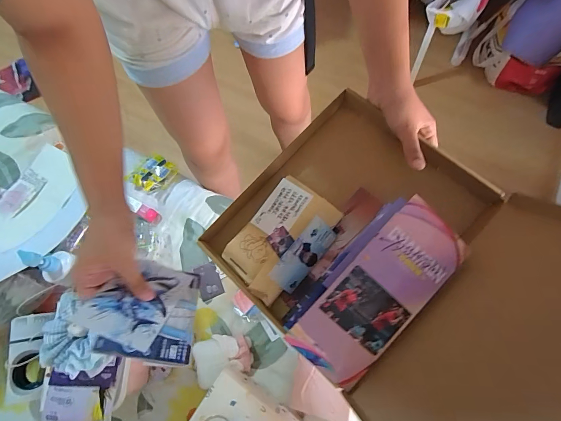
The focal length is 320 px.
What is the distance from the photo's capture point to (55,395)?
0.54m

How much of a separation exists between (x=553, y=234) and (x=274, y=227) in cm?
31.7

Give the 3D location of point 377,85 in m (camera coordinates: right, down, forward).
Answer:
(0.130, -0.167, 0.422)

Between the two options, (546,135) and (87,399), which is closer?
(87,399)

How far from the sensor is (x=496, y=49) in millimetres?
1242

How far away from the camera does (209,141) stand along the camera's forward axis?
691mm

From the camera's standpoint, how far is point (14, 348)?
0.65 m

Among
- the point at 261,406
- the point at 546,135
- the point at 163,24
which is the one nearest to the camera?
the point at 163,24

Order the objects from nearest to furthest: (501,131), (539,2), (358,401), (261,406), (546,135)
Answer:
(358,401), (261,406), (539,2), (546,135), (501,131)

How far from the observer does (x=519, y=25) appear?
3.784ft

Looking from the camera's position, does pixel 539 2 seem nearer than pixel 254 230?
No

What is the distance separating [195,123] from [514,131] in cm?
135.0

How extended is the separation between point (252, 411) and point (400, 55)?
0.62 meters

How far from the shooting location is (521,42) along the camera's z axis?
115.8cm

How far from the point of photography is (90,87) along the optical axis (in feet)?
1.21

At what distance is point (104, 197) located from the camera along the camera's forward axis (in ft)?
1.23

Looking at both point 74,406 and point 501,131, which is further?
point 501,131

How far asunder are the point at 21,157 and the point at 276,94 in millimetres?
762

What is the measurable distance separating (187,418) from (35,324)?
37.2cm

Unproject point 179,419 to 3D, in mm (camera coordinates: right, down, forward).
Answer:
(-208, 433, 651)

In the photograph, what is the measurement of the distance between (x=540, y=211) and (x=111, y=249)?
0.49 m

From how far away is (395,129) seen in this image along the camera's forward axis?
16.46 inches

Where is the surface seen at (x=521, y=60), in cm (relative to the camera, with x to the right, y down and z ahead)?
(90.6, -56.3, 118.5)
